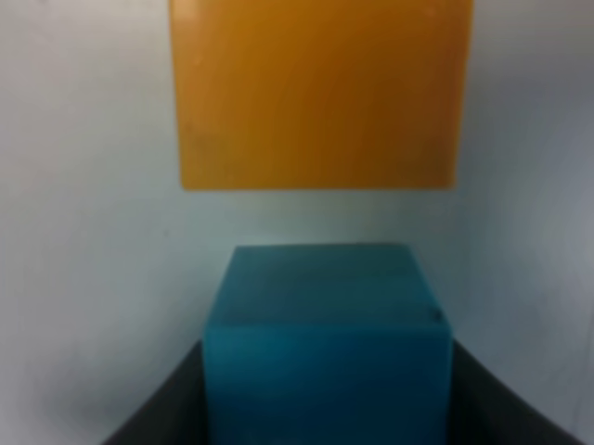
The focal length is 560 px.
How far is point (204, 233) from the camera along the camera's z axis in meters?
0.120

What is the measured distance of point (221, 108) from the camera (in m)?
0.103

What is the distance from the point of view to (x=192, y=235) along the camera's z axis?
0.120 meters

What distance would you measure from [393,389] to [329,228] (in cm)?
3.8

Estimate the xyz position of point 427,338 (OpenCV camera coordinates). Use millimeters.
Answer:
(23, 19, 96)

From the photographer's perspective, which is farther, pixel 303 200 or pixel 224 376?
pixel 303 200

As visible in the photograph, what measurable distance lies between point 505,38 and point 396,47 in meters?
0.025

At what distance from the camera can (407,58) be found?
102mm

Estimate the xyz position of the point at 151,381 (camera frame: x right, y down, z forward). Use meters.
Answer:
(-0.033, 0.036, 0.130)

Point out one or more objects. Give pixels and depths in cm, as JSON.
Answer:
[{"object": "blue cube", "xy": [326, 351], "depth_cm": 9.7}]

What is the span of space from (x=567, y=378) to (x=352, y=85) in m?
0.064

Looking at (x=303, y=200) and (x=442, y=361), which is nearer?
(x=442, y=361)

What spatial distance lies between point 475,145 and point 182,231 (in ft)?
0.211

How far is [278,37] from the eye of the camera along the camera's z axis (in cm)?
10.0

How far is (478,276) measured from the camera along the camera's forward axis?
0.126 metres

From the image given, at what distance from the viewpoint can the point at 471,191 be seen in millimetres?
121

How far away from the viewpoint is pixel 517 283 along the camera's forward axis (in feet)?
0.419
